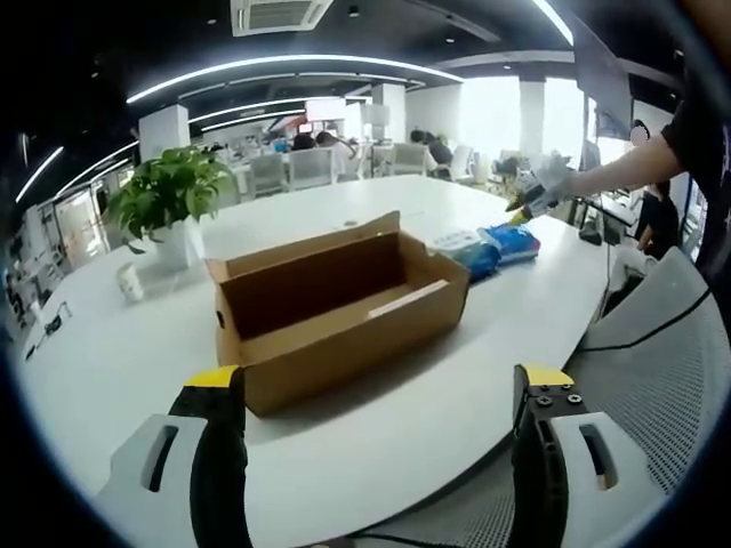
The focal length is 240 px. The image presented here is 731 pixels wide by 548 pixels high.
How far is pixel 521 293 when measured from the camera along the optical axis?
375 mm

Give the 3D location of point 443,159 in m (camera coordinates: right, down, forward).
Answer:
(0.960, -1.492, 3.105)

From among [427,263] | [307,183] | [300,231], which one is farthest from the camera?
[307,183]

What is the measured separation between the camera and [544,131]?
344.3 cm

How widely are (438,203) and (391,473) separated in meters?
0.808

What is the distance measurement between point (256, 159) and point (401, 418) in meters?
3.257

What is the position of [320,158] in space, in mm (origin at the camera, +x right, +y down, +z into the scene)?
(-538, -1041, 2163)

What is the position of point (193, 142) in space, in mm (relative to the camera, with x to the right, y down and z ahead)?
(-4985, -3365, 4587)

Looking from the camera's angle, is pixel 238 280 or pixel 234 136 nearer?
pixel 238 280

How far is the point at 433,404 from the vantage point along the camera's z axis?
223 mm

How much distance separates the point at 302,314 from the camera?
348 millimetres

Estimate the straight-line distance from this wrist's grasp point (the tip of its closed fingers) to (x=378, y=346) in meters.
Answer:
0.127

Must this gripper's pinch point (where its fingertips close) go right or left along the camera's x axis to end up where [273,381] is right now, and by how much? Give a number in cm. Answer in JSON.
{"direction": "left", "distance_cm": 9.2}

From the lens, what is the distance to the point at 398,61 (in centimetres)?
388.7

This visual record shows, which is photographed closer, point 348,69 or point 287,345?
point 287,345

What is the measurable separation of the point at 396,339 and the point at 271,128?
7.099 metres

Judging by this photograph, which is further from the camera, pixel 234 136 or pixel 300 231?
pixel 234 136

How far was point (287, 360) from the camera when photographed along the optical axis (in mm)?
189

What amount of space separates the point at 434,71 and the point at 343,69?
2.113 metres

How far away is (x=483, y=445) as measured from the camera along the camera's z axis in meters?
0.172

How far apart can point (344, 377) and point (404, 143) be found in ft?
10.453

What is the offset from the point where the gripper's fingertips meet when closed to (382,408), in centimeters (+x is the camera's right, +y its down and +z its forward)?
(0.9, 10.0, 10.0)

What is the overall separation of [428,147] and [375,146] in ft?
3.240

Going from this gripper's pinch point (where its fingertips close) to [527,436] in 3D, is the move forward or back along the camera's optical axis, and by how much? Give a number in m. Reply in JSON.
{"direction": "back", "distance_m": 0.071}

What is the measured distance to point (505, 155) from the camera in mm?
4121

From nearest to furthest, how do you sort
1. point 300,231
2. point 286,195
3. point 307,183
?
point 300,231 < point 286,195 < point 307,183

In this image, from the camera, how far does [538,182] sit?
1.329ft
